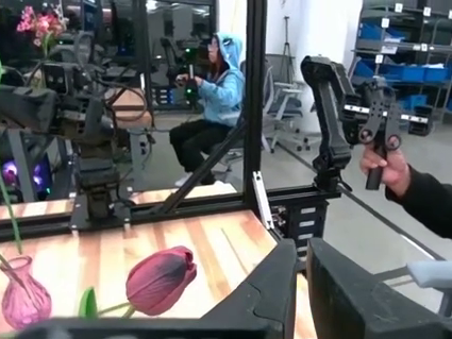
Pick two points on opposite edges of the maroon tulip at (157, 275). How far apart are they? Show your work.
Real size ≈ 3.2 cm
Endpoints: (142, 260), (179, 297)
Size in the image = √((179 − 142)² + (297 − 260)²) = 52 px
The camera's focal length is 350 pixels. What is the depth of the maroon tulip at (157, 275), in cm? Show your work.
Distance = focal length × real size ÷ size in the image = 350 × 3.2 ÷ 52 = 21.5 cm
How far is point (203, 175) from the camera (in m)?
0.836
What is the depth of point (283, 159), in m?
3.798
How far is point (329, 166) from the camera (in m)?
0.972
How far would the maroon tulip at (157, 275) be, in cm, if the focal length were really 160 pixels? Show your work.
Distance = focal length × real size ÷ size in the image = 160 × 3.2 ÷ 52 = 9.8 cm
